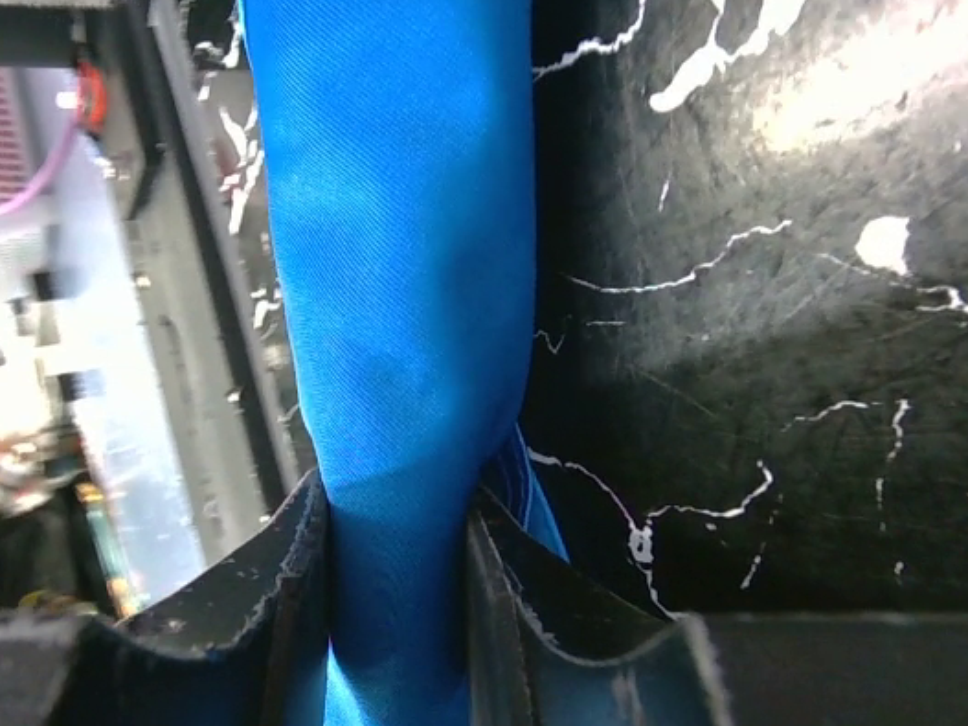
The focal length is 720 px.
The remaining forward travel before the fingers are even with the blue cloth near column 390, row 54 is 2cm.
